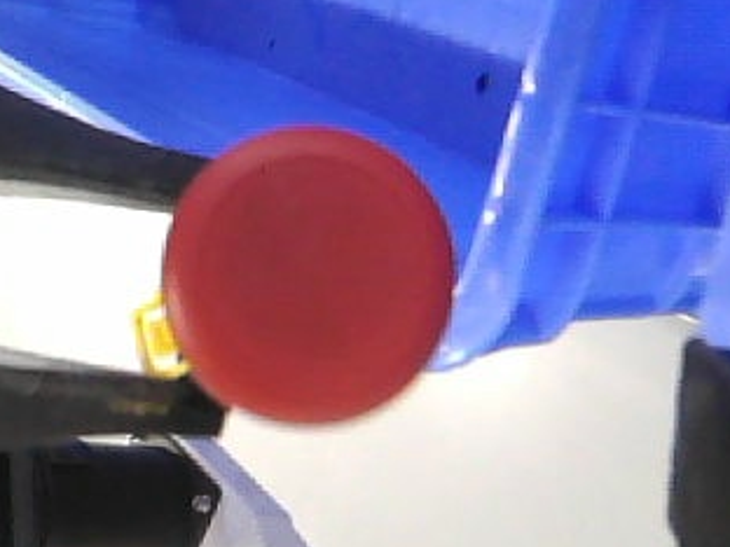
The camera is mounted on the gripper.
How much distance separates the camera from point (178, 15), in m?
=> 0.590 m.
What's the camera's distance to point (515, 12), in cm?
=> About 42.7 cm.
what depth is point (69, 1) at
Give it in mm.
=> Looks like 558 mm.
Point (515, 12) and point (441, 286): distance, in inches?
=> It comes to 12.2 in.
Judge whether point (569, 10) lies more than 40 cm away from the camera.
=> no
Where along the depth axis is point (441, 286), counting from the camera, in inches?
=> Roughly 5.5 in from the viewpoint.
